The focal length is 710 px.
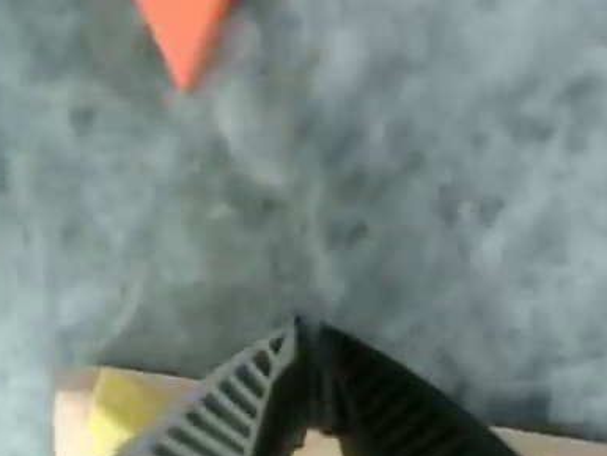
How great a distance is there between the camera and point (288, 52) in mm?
96

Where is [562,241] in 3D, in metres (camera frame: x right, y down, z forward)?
(0.038, 0.002, 0.101)

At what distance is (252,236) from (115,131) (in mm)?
24

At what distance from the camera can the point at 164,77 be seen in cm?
9.9

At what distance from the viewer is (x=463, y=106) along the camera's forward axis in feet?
0.313

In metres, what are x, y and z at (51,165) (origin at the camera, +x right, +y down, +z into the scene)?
(-0.035, -0.009, 0.106)

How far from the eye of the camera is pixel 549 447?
0.363ft

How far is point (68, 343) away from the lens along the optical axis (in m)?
0.118

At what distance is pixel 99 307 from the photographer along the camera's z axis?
0.114 metres

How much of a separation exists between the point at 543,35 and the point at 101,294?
75 mm

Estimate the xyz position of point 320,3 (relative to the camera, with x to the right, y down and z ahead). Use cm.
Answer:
(0.2, -2.9, 9.3)

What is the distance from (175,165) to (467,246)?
0.044 metres

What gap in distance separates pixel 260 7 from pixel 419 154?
2.8 cm

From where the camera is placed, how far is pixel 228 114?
10.0 cm

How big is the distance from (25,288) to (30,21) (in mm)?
40

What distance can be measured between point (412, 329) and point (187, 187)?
0.040m

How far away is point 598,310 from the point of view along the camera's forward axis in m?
0.105

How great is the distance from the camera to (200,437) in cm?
9.6
